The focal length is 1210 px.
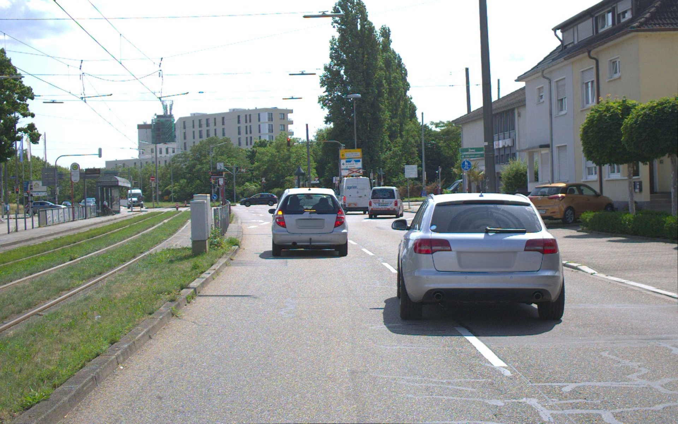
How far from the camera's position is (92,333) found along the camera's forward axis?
41.7ft

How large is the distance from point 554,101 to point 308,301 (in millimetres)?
41646

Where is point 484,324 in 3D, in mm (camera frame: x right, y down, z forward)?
(1655, 1305, 13557)

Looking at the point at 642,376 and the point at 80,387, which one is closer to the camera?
the point at 80,387

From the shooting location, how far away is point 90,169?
72191 millimetres

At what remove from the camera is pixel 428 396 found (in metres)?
9.02

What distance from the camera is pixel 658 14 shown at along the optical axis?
4224cm

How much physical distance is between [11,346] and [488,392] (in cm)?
520

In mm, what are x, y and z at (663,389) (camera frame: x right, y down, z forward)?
(2531, 1397, 9371)

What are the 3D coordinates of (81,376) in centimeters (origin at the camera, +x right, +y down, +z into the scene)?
(-193, 127, 914)

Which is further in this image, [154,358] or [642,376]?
[154,358]

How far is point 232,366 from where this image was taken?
1049cm

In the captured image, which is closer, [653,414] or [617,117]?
[653,414]

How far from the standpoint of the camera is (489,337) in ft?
40.6

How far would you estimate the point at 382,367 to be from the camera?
10528 mm

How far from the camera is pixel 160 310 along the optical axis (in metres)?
14.0

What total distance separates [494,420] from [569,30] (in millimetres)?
49699

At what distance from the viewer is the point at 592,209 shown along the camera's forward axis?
122 feet

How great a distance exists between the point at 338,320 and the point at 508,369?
12.9 ft

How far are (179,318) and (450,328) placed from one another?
10.2ft

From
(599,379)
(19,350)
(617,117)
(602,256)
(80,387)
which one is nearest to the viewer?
(80,387)

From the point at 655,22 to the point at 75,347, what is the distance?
34.0 meters

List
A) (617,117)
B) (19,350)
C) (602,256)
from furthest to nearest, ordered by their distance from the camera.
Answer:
(617,117)
(602,256)
(19,350)
